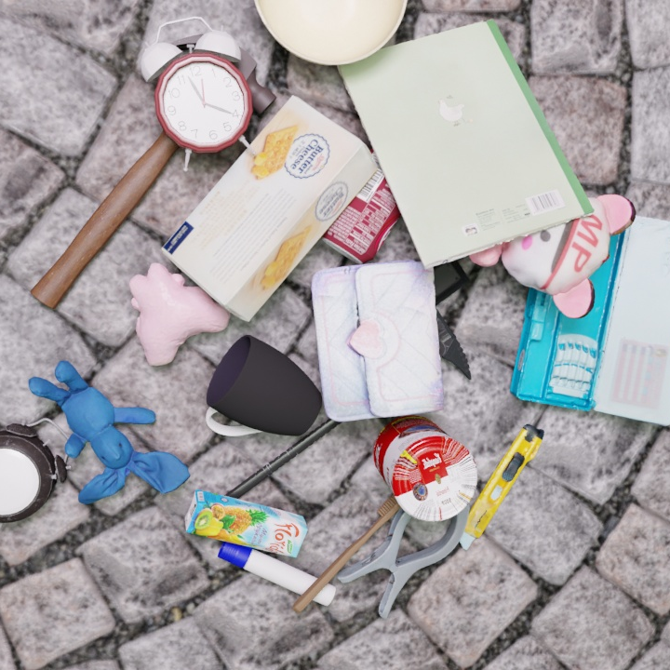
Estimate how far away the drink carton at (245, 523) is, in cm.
90.5
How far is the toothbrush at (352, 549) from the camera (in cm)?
93.3
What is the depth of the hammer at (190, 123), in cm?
86.0
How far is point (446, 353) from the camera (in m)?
0.920
